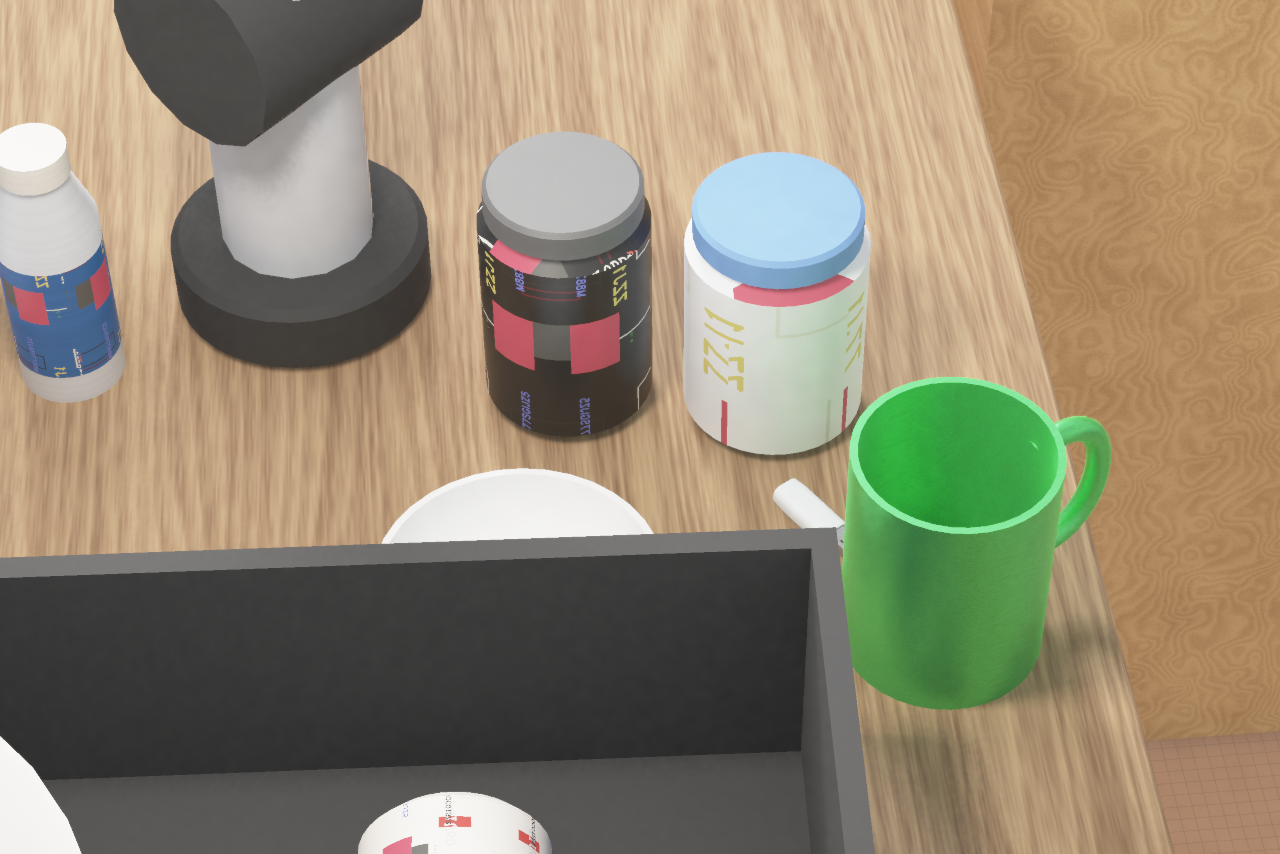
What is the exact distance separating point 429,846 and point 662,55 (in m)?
0.531

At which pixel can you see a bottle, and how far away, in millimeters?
(55, 270), 1212 millimeters

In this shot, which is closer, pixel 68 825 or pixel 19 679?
pixel 68 825

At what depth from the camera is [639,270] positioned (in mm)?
1197

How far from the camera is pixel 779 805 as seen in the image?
1111mm

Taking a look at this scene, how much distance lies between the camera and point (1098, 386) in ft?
6.357

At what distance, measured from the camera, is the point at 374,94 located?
1.408m

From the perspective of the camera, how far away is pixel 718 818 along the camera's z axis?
1.107m

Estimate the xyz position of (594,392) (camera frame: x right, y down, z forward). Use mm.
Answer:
(-19, -14, 1225)

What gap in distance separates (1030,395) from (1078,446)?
725mm

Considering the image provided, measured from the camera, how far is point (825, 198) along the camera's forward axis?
46.71 inches

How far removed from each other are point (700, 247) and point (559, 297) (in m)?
0.060

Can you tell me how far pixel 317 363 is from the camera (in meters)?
1.274

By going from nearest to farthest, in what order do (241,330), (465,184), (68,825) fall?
(68,825) → (241,330) → (465,184)

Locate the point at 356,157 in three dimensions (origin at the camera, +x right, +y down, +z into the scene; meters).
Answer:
(-0.120, -0.114, 1.246)

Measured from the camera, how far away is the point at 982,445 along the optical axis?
1147mm

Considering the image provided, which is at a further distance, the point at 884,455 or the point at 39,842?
the point at 884,455

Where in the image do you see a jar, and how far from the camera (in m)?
[566,283], 1.178 m

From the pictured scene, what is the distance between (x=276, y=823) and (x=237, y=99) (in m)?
0.288
